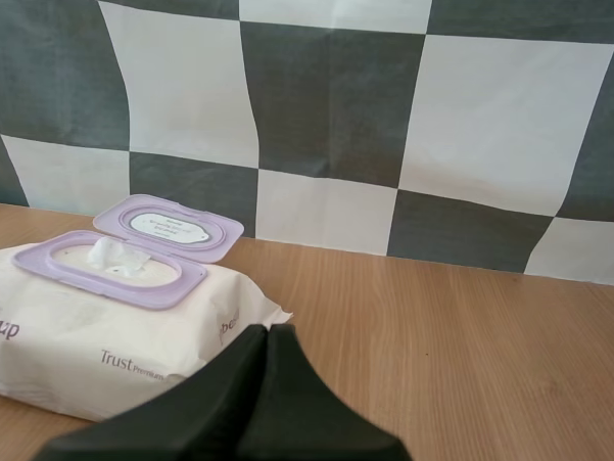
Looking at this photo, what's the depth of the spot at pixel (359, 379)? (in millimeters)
About 300 mm
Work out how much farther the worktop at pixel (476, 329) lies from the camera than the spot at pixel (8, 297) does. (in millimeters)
About 123 mm
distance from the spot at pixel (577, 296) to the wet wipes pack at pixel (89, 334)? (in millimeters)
About 452 mm
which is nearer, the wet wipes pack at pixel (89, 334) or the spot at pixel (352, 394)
The wet wipes pack at pixel (89, 334)
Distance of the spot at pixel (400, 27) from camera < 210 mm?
No
